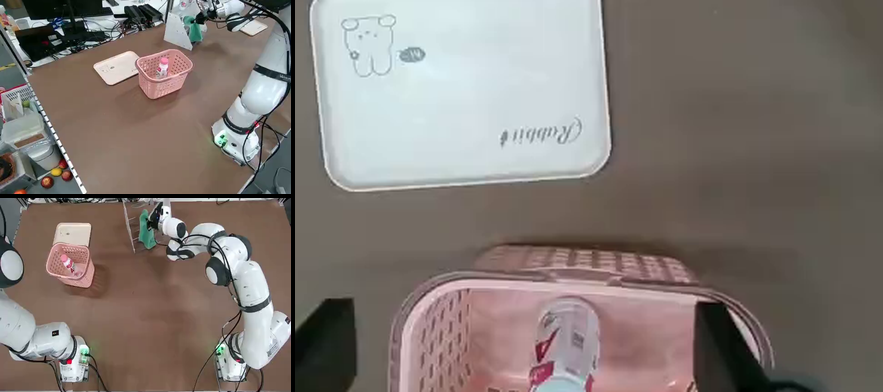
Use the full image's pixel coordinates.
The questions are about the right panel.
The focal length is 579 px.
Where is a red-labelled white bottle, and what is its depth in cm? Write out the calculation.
Location: (562, 375)
Edges: (530, 374), (592, 383)
Size in the image = √((592 − 530)² + (383 − 374)²) = 63 px
Actual size ≈ 5.1 cm
Distance from the camera = focal length × actual size ÷ size in the image = 579 × 5.1 ÷ 63 = 46.9 cm
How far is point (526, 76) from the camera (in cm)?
60.8
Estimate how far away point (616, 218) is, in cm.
61.2
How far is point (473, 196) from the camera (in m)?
0.621
